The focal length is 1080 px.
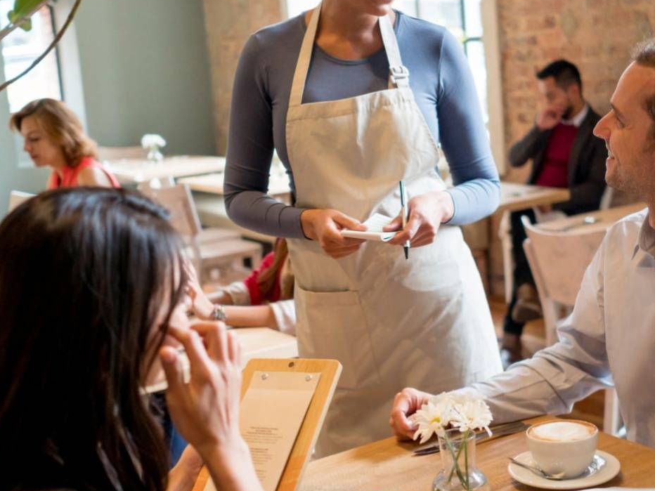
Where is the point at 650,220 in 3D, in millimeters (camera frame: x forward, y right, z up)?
(1754, 534, 41)

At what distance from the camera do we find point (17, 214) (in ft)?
3.66

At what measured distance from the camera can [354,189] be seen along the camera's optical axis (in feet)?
7.21

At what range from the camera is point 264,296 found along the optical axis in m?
3.38

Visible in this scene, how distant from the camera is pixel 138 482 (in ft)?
3.75

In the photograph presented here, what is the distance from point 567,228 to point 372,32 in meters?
2.48

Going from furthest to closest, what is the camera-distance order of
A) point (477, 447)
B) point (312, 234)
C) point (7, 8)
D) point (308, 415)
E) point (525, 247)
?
point (7, 8) → point (525, 247) → point (312, 234) → point (477, 447) → point (308, 415)

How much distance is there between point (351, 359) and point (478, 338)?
0.27 meters

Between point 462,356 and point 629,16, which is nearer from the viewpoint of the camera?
point 462,356

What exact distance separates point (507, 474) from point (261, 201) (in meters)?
0.88

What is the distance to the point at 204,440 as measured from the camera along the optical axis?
114cm

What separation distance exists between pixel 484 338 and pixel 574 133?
11.3 ft

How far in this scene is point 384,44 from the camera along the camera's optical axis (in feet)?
7.10

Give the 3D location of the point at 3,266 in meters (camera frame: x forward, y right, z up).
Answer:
(1.10, -0.32, -0.02)

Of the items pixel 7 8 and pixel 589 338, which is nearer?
pixel 589 338

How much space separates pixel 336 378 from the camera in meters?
1.45

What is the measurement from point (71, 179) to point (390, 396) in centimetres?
310

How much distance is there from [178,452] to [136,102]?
20.9ft

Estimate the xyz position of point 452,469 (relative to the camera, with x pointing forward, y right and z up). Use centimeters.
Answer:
(143, 17, -30)

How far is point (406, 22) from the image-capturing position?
7.26 ft

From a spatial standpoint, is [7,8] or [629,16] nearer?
[629,16]

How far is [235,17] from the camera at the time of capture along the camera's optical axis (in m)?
8.81

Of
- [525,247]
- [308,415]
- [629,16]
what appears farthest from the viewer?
[629,16]
